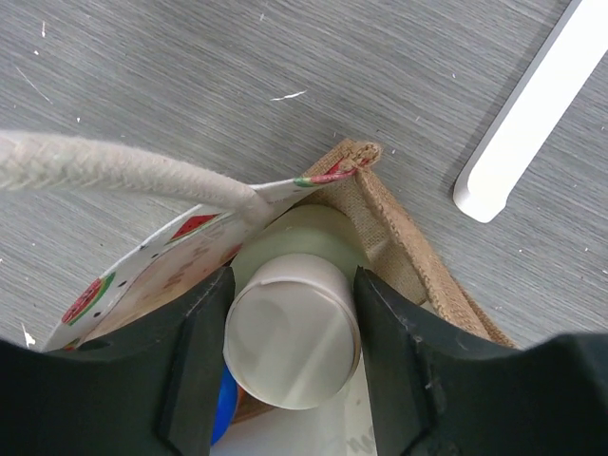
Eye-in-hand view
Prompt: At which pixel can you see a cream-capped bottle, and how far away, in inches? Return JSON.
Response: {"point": [293, 351], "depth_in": 5}

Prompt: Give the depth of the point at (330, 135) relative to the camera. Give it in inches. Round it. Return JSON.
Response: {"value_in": 10}

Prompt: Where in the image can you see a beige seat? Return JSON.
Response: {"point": null}

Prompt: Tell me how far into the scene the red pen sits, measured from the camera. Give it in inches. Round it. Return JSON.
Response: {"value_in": null}

